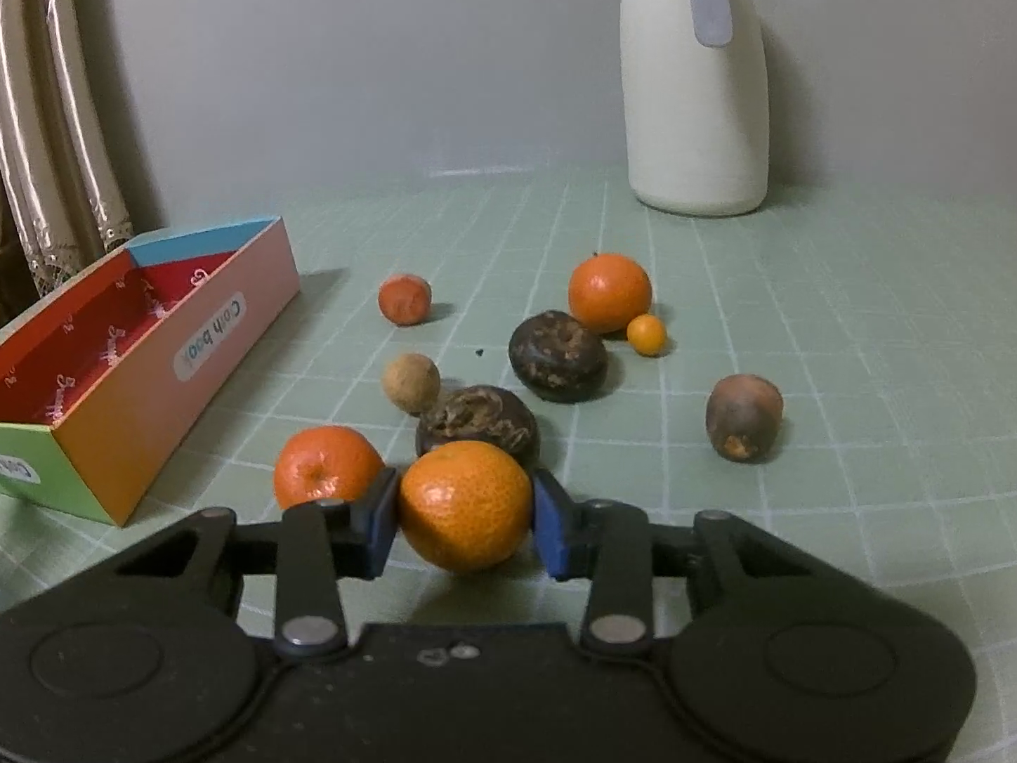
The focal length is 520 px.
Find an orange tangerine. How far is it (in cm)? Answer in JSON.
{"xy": [466, 503], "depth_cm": 12.2}
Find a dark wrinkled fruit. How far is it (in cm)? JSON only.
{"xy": [479, 424], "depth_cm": 18.2}
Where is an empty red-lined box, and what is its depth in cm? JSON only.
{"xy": [121, 393], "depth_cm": 19.8}
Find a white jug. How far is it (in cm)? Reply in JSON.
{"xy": [693, 62], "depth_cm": 32.1}
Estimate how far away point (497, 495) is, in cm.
12.4
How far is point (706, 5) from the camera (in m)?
0.264
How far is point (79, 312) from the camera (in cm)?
32.7
